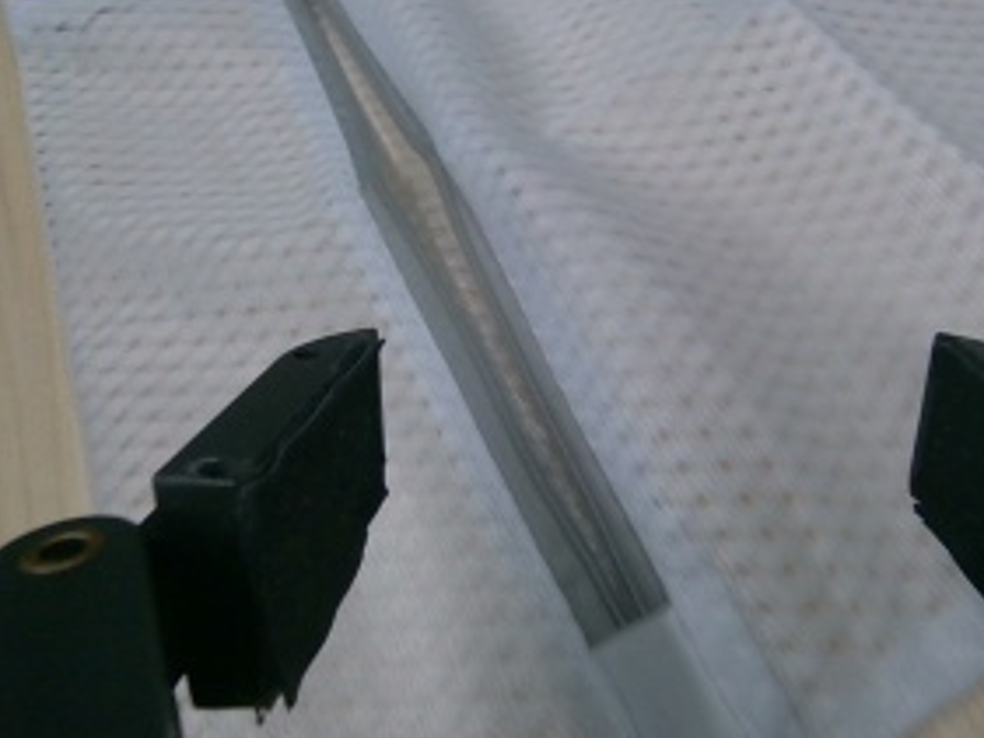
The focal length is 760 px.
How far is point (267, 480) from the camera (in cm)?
6.6
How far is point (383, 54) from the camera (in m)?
0.210
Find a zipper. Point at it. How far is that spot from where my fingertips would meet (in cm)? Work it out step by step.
Where the fingertips would meet: pixel (633, 362), depth ≈ 11.2 cm
Zipper: pixel (593, 550), depth ≈ 14.0 cm
Ahead = object depth - fingertip depth = 14.0 - 11.2 = 2.8 cm
Right of the fingertips ≈ -0.5 cm
Down from the fingertips ≈ 3.6 cm
Distance = √(ahead² + right² + down²) = √(2.8² + (-0.5)² + 3.6²) = 4.6 cm
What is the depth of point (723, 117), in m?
0.188
